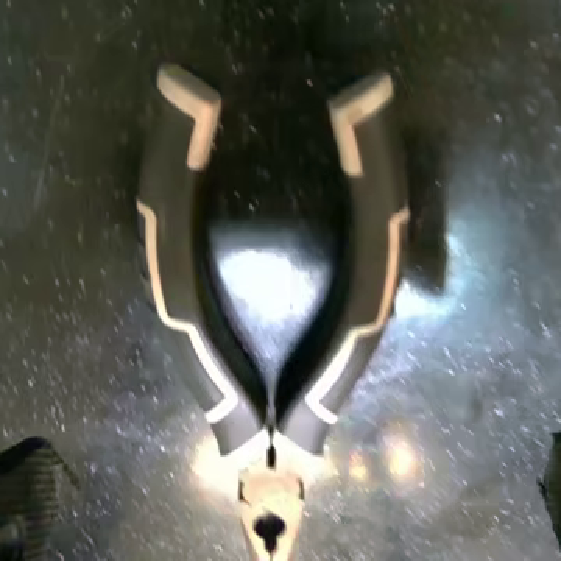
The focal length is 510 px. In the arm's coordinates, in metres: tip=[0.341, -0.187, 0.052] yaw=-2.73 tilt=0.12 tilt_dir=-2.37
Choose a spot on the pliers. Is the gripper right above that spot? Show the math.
Pliers: pixel (270, 427)
Spot straight below the gripper: (283, 368)
Offset right in the picture ≈ -0.004 m
Offset up in the picture ≈ -0.019 m
Picture right, in the arm's axes = (cos(yaw), sin(yaw)) = (cos(-2.73), sin(-2.73)) = (-0.916, -0.400)
Picture up, in the arm's axes = (-sin(yaw), cos(yaw)) = (0.400, -0.916)
Move = offset right · picture right + offset up · picture up = -0.004 · (-0.916, -0.400) + (-0.019) · (0.400, -0.916) = (-0.004, 0.019) m
New position = tip + move = (0.341, -0.187) + (-0.004, 0.019) = (0.337, -0.168) m
Length of the move = √((-0.004)² + 0.019²) = 0.019 m
Lined up (within 0.02 m)? 0.019 < 0.02, so yes
